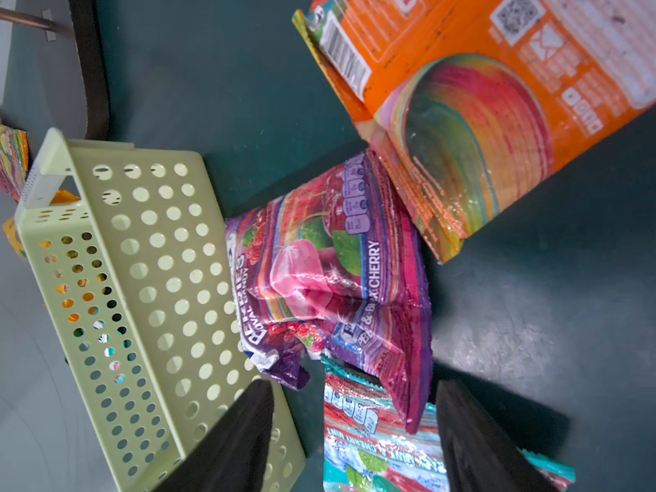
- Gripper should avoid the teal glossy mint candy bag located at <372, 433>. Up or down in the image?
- up
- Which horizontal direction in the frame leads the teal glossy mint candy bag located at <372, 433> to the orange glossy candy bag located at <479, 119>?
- right
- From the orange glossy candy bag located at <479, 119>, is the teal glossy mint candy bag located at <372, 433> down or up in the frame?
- down
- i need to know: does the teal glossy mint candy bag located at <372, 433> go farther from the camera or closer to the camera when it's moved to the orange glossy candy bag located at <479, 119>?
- closer
